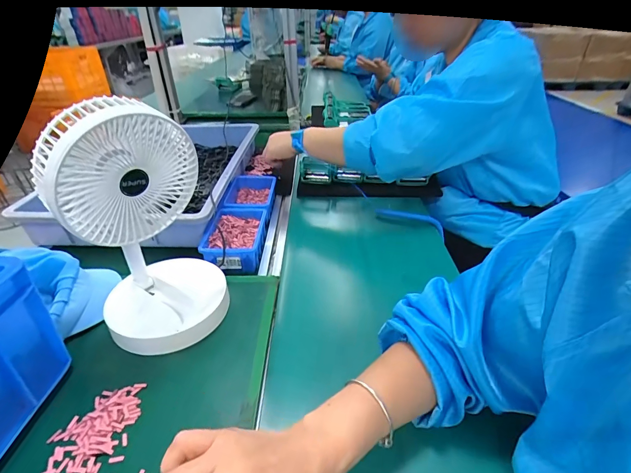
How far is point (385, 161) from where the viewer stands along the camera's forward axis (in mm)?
653

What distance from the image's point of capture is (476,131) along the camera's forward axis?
2.292ft

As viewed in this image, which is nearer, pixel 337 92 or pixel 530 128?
pixel 530 128

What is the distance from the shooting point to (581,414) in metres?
0.251

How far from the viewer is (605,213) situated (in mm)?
223

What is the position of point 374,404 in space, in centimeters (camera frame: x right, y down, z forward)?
(5.4, 15.5, 32.1)

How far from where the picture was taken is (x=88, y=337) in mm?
452

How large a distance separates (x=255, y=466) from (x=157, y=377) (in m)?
0.218

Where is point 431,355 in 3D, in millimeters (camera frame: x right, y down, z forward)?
(116, 119, 350)

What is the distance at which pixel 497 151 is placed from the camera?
30.22 inches

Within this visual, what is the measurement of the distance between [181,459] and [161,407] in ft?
0.487

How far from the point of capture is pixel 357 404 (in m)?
0.319

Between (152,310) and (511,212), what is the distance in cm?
81.9

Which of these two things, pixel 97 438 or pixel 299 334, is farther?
pixel 299 334

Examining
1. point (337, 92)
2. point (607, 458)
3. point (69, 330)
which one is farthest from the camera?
point (337, 92)

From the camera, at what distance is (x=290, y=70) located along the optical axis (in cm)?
101.9

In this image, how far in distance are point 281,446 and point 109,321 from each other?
0.951 feet

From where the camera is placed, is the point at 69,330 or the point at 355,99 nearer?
the point at 69,330

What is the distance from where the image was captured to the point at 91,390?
395 mm

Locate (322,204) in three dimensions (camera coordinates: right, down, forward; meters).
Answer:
(0.015, -0.072, 0.795)

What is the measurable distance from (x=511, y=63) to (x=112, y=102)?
0.722 metres

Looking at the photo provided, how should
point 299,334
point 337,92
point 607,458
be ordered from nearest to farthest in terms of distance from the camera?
point 607,458 < point 299,334 < point 337,92

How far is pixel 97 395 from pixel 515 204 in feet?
2.970
